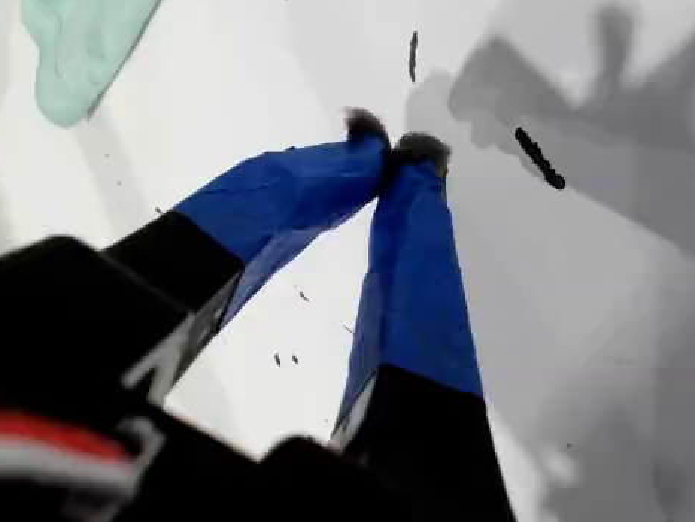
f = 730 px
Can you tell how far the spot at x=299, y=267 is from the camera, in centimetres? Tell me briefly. From where the picture was taken, the spot at x=299, y=267 is about 23.0cm away.
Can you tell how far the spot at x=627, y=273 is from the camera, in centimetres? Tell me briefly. From where the picture was taken, the spot at x=627, y=273 is about 15.2cm away.
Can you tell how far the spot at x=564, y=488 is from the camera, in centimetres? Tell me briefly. From where the picture was taken, the spot at x=564, y=488 is about 17.9cm away.
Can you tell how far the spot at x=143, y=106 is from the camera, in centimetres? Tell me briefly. From where the picture was taken, the spot at x=143, y=106 is about 26.2cm away.
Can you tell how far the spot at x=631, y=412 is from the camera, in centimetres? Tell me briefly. From where the picture was taken, the spot at x=631, y=412 is about 16.0cm away.
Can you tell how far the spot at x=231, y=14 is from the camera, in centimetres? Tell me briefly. From where the picture was taken, the spot at x=231, y=14 is about 21.7cm away.
